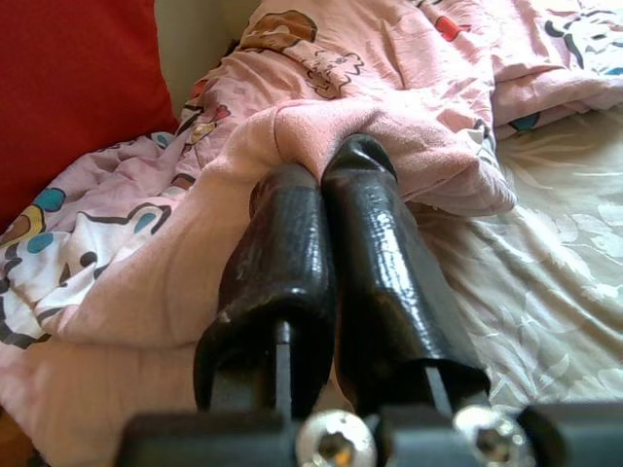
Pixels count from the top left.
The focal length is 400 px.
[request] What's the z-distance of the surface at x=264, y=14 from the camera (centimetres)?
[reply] roughly 86.2 centimetres
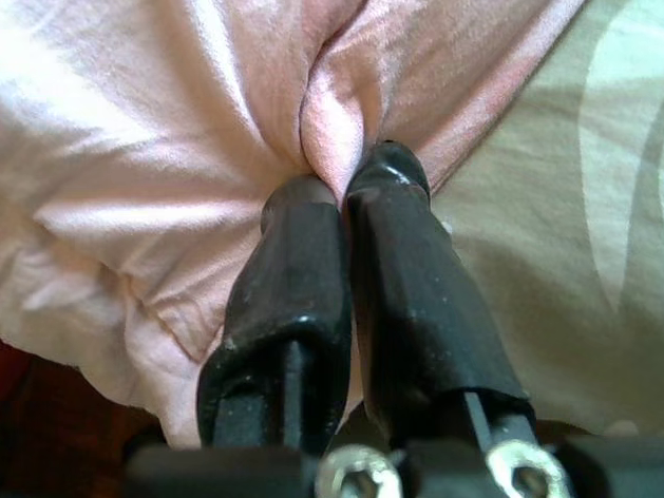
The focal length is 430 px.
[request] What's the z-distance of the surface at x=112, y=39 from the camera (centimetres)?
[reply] roughly 9.1 centimetres
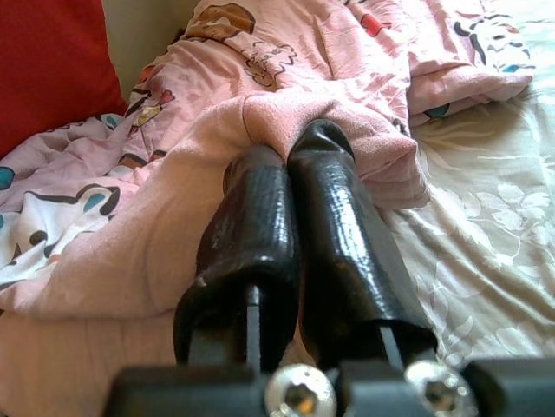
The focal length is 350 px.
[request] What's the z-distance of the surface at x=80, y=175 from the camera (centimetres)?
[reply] roughly 49.5 centimetres
